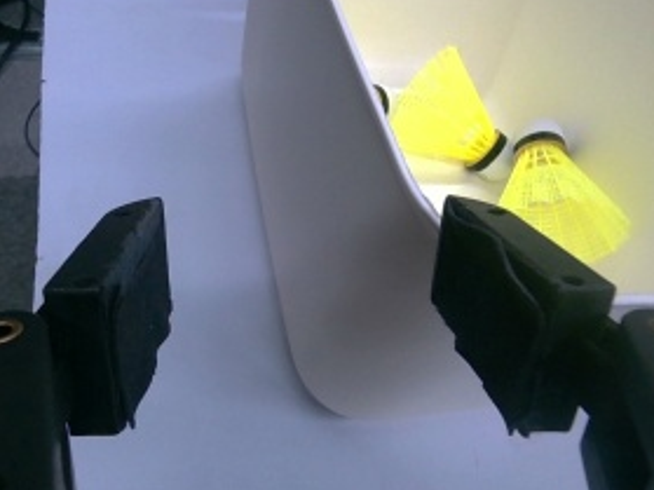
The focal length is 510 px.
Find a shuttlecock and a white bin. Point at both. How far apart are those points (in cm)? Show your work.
Shuttlecock: at (552, 193), depth ≈ 23.8 cm
White bin: at (620, 55), depth ≈ 25.2 cm
Gap in the image plane ≈ 8.2 cm
Depth gap = 25.2 - 23.8 = 1.4 cm
Straight-line distance = sqrt(gap in the image plane^2 + depth gap^2) = sqrt(8.2^2 + 1.4^2) = 8.3 cm
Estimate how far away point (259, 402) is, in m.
0.230
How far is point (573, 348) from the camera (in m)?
0.076
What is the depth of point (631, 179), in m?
0.248
